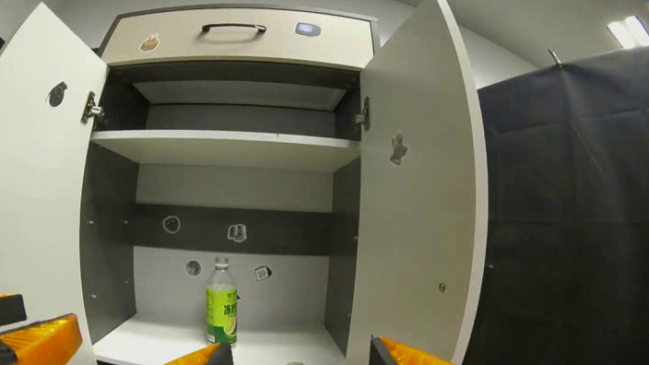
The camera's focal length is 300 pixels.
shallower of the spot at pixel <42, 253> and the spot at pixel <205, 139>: The spot at pixel <42, 253>
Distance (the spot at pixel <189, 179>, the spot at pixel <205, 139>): 23.2 centimeters
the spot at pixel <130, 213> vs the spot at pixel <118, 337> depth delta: 17.8 centimeters
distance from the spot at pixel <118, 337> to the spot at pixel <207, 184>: 43.8 centimeters
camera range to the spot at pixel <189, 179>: 63.5 centimeters
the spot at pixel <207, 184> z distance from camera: 64.3 centimeters
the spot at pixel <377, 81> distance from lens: 43.4 centimeters
